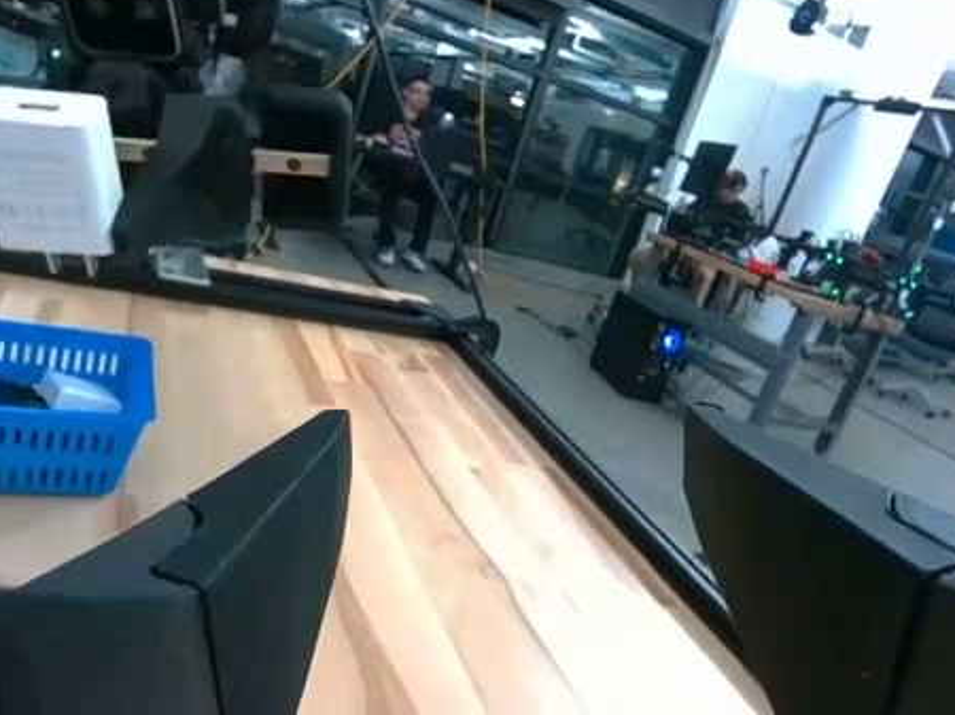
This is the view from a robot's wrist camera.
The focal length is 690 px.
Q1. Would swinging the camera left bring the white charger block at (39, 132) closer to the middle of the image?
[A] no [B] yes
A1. B

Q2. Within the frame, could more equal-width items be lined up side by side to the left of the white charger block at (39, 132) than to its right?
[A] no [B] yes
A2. A

